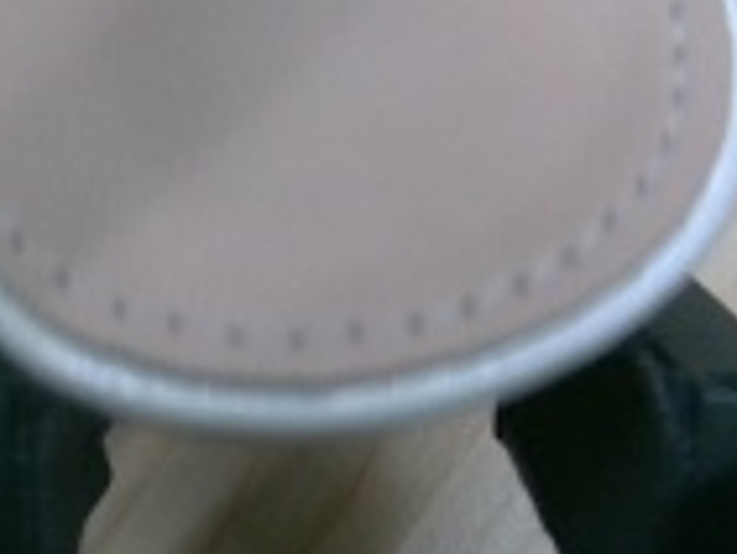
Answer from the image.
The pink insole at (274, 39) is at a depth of 7.9 centimetres.
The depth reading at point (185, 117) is 7.5 centimetres.
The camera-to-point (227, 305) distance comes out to 7.0 centimetres.
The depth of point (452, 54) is 7.9 centimetres.
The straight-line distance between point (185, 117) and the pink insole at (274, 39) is 0.9 centimetres.
